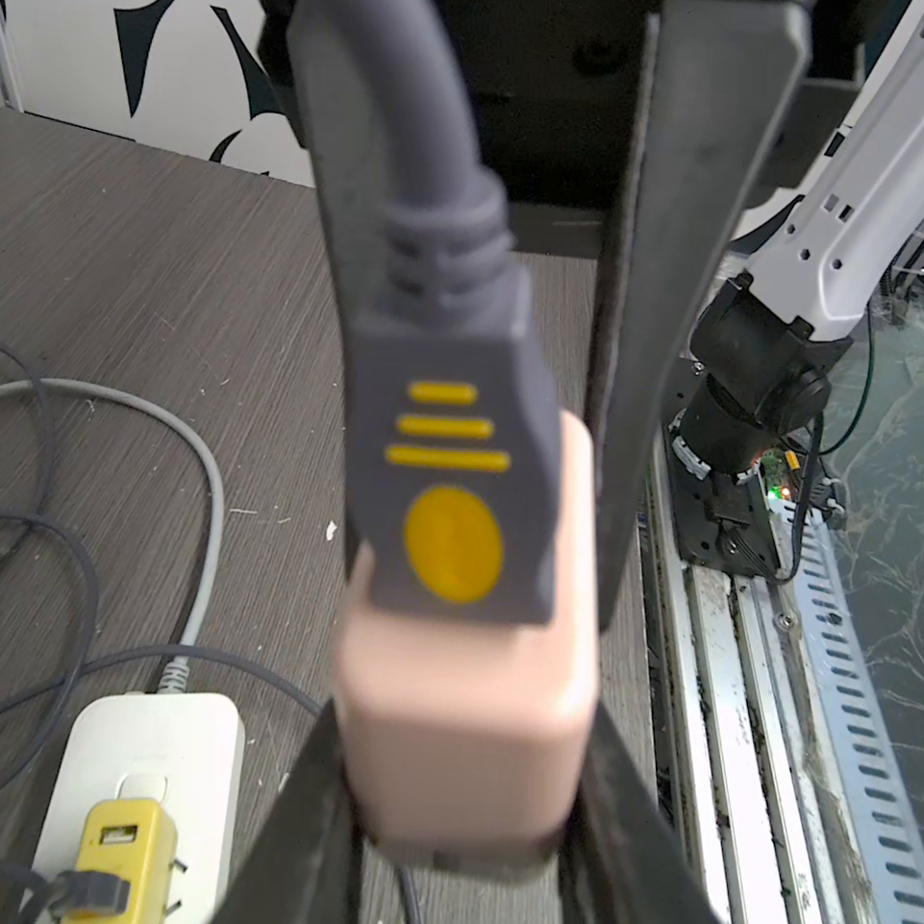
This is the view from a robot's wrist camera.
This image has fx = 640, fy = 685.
Is the gripper's left side, from the camera's view, the side facing the yellow charger at (128,836)?
yes
Which way, right or left, should a helper shove the yellow charger at (128,836), as seen by the camera, so the gap between it and the gripper grows?
left
